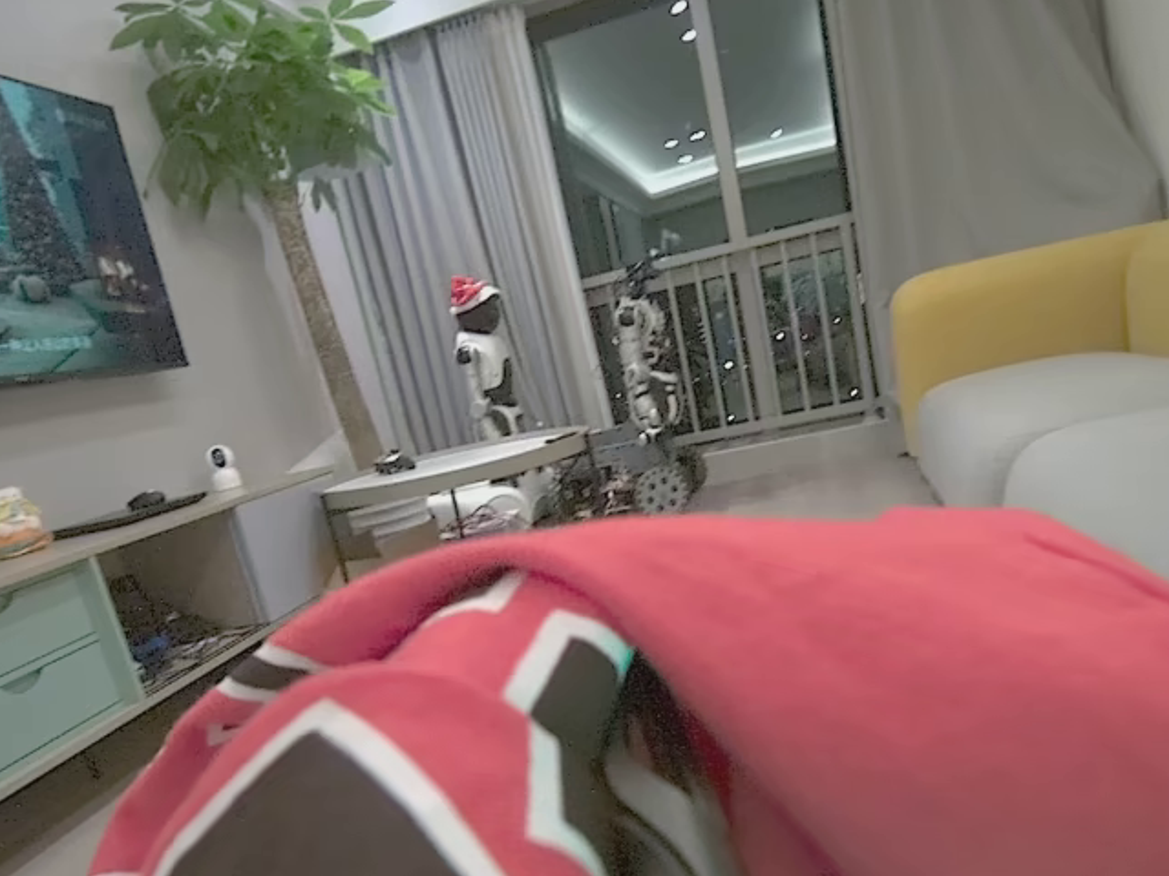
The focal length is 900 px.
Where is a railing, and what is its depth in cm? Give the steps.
Pixel: (773, 353)
Endpoints: (748, 241), (784, 428)
Size in pixels = sqrt((784 - 748)^2 + (428 - 241)^2) = 190 px
Real size: about 80.2 cm
Depth = focal length * real size / size in pixels = 900 * 80.2 / 190 = 379.9 cm
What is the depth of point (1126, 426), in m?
1.390
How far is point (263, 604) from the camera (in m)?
2.238
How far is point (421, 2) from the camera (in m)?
3.767
